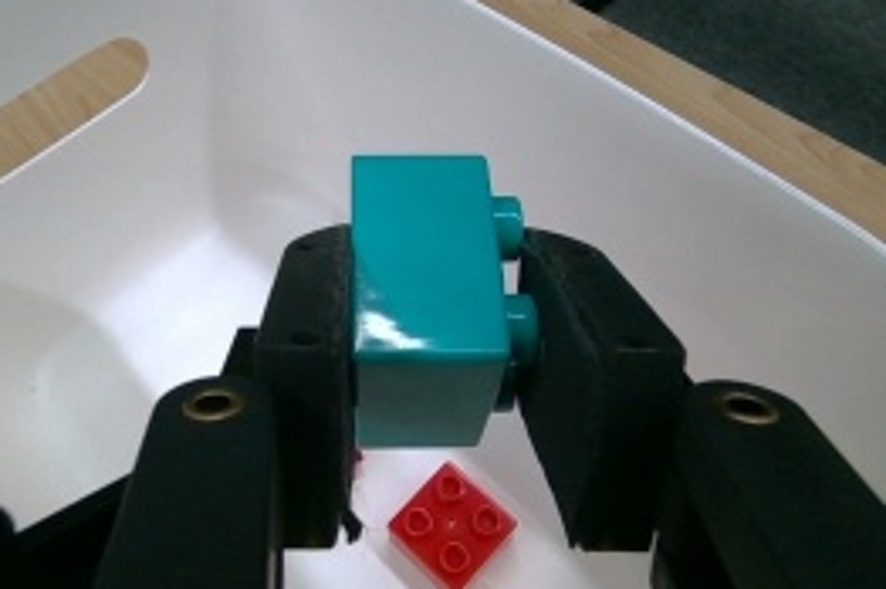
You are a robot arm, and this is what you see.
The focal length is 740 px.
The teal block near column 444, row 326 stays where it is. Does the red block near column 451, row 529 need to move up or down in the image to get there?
up
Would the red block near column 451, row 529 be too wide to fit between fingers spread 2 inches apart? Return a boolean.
false
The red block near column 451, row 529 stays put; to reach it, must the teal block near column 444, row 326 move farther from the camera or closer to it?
farther
